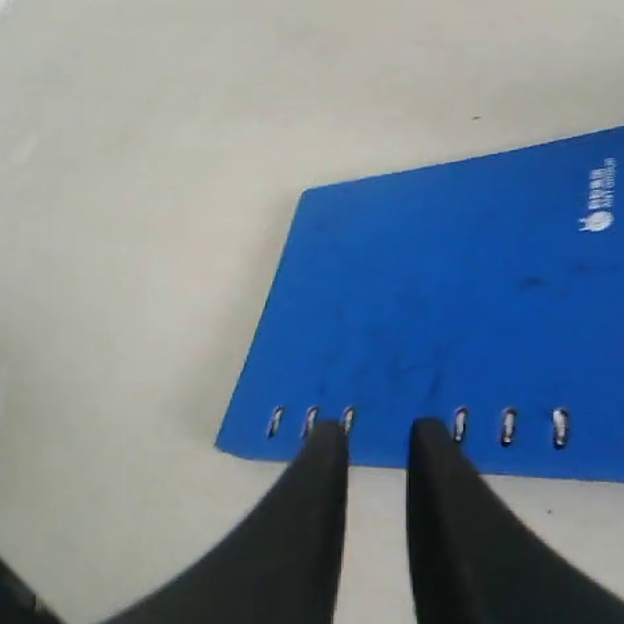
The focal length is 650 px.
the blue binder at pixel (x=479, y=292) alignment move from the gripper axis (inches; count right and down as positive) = (+2, +1)
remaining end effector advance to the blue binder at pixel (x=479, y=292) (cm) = 15
